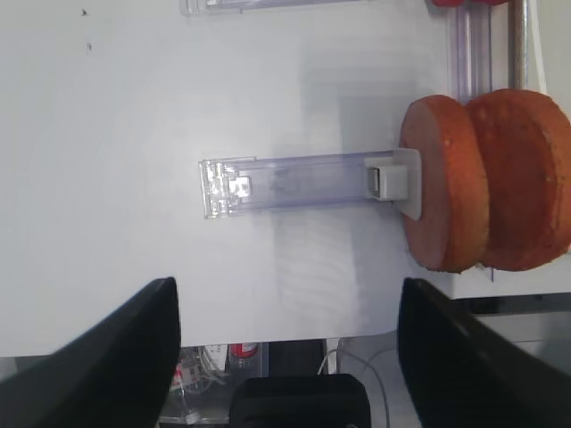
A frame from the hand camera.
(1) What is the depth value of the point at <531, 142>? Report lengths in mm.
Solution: 203 mm
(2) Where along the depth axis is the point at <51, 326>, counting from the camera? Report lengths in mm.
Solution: 309 mm
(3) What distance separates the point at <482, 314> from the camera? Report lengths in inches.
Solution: 21.5 in
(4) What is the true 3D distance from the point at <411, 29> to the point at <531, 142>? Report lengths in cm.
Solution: 11.4 cm
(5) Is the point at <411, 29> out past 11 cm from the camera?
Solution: Yes
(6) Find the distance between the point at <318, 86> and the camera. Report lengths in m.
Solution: 0.282 m
